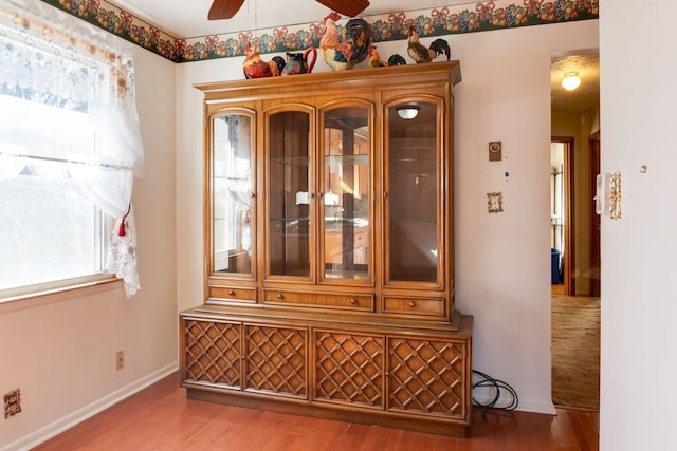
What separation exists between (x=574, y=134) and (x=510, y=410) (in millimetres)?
4166

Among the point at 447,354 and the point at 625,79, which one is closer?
the point at 625,79

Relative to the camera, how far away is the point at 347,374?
257 centimetres

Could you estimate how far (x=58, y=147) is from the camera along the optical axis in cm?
245

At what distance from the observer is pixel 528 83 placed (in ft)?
8.97

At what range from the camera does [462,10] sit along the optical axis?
281 centimetres

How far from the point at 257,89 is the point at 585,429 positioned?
2866 mm

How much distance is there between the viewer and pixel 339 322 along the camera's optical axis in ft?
8.48

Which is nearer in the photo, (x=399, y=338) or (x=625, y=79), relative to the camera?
(x=625, y=79)

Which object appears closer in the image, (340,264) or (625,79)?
(625,79)

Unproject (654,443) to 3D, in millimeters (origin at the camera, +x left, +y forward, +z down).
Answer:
(-681, 945, 470)

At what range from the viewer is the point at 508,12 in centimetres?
274

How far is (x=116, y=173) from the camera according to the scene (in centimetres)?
276

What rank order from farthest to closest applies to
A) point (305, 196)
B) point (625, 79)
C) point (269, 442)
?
point (305, 196)
point (269, 442)
point (625, 79)

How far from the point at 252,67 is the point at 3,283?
1.87 m

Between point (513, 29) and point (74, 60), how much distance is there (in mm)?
2637

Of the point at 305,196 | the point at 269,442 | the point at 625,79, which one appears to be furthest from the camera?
the point at 305,196

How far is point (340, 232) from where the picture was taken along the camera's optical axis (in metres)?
2.76

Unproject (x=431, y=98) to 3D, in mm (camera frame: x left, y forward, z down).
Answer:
(-534, 2525, -732)

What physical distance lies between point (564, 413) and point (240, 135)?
2740 millimetres

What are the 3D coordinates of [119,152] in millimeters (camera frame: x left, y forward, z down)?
(1387, 2768, -461)

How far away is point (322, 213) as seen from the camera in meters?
2.76

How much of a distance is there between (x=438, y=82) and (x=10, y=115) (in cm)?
225
